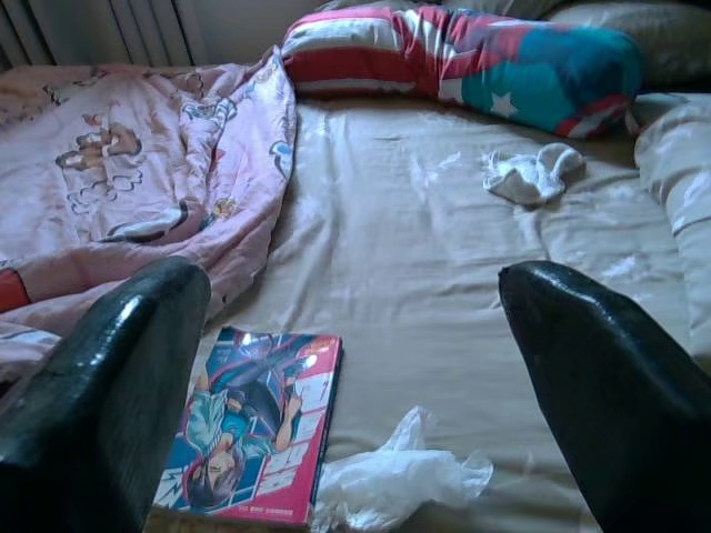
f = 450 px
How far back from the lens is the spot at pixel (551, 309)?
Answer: 8.3 cm
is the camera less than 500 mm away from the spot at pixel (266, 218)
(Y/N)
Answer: N
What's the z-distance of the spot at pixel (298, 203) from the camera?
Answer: 77.7 cm
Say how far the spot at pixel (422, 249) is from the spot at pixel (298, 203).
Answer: 23.7 cm
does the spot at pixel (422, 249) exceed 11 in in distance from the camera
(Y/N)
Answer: Y
